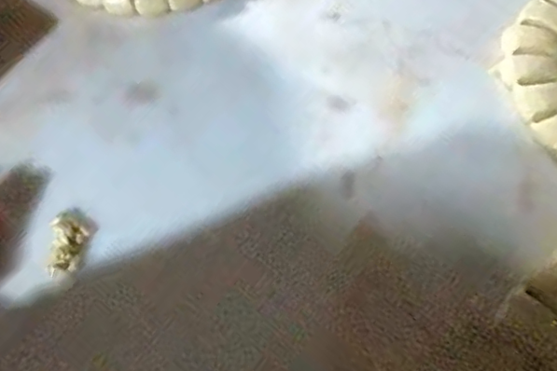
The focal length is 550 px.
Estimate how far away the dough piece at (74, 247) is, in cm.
52.9
